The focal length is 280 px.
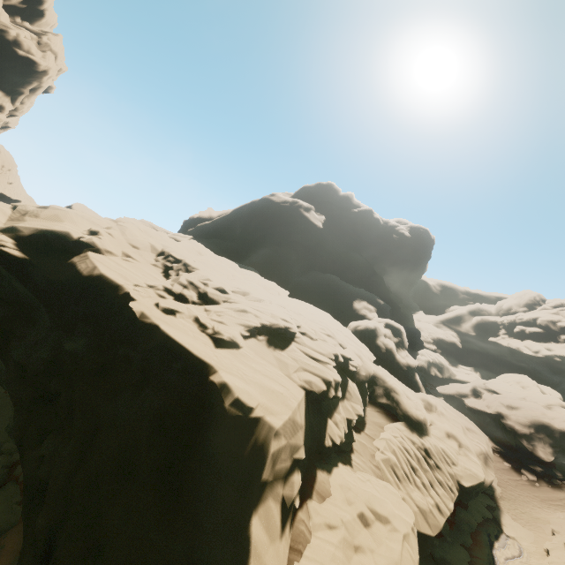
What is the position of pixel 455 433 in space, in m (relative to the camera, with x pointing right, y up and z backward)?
(14.17, -12.37, -23.08)

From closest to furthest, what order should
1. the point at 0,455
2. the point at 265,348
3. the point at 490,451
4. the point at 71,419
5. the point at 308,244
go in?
1. the point at 71,419
2. the point at 265,348
3. the point at 0,455
4. the point at 490,451
5. the point at 308,244

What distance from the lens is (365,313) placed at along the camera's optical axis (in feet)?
128

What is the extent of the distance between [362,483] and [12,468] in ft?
62.4

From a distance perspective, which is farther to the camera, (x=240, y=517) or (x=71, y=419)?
(x=71, y=419)

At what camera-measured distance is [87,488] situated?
914 centimetres

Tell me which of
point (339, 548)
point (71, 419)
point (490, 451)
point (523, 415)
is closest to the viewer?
point (339, 548)

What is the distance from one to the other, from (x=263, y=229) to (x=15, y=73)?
46.8 m

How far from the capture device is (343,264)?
178 ft

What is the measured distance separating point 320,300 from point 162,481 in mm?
35078

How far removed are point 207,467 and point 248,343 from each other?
20.0ft

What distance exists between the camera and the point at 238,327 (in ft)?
49.9

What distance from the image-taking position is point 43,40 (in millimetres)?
45469

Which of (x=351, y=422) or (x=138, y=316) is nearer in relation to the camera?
(x=138, y=316)

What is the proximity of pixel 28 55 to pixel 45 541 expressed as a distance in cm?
6449

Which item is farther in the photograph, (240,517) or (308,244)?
(308,244)

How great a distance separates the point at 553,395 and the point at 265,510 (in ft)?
163

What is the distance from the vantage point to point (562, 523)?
69.4 ft

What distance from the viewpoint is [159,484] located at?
9023mm

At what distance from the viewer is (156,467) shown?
9.26 m

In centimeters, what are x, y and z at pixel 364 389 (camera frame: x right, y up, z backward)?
(629, -826, -2177)

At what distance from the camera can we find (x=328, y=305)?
4216cm

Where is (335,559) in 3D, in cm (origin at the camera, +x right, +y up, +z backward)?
(191, -1005, -1026)
